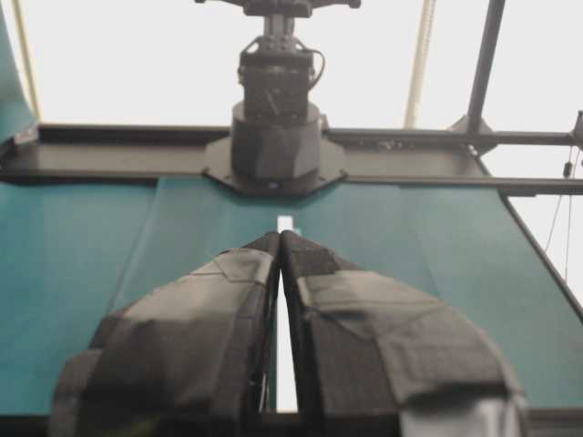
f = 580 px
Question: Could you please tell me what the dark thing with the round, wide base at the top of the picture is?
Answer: It looks like the base of a robot arm or a similar mechanical mount.

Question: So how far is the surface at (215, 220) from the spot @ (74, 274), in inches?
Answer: Approximately 6.4 in

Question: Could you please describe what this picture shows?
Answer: A dark two-fingered gripper reaches over a teal surface with a dark frame, with a black mechanical mount at the far edge and a bright white background.

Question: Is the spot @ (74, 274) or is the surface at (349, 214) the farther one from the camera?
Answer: The surface at (349, 214)

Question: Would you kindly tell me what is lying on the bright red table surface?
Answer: The surface is actually teal, not red.

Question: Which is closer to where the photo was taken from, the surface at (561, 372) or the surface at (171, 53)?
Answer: The surface at (561, 372)

